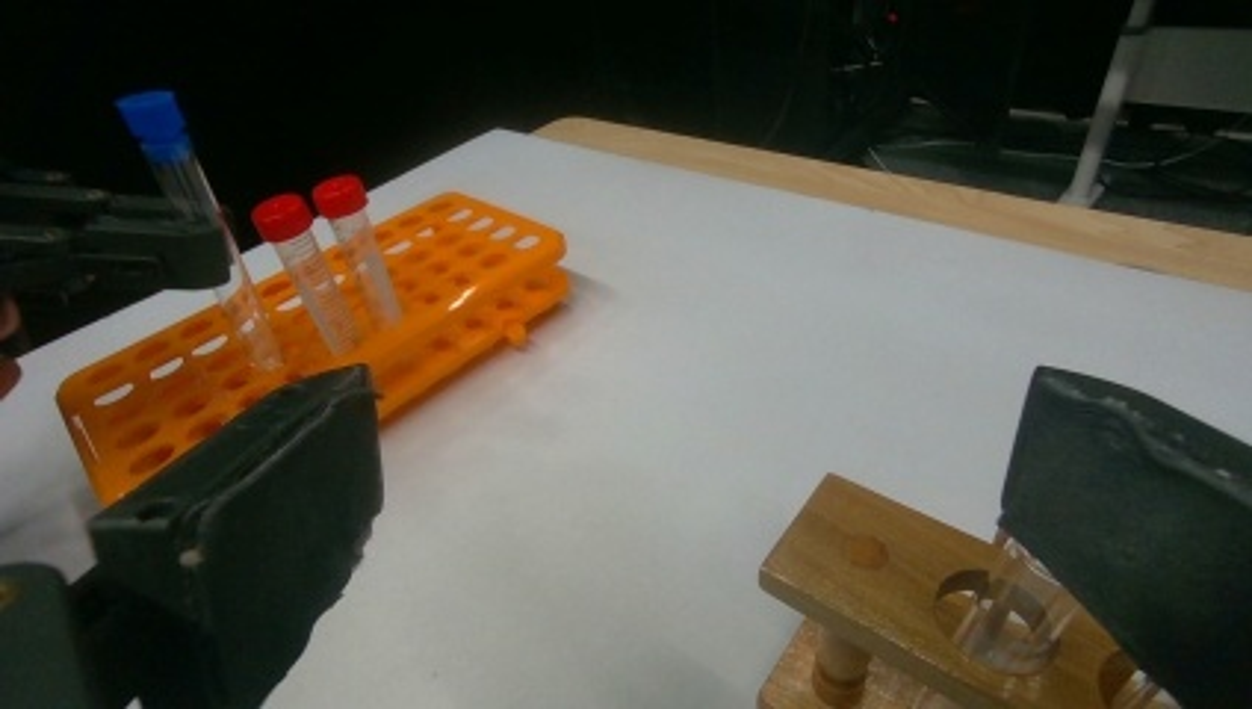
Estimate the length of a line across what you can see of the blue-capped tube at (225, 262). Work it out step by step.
Actual size ~ 12.7 cm
Opposite edges: (140, 93), (278, 367)
Size in pixels = sqrt((278 - 140)**2 + (367 - 93)**2) = 307 px
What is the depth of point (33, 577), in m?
0.05
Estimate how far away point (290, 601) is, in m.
0.07
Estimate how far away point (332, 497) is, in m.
0.07
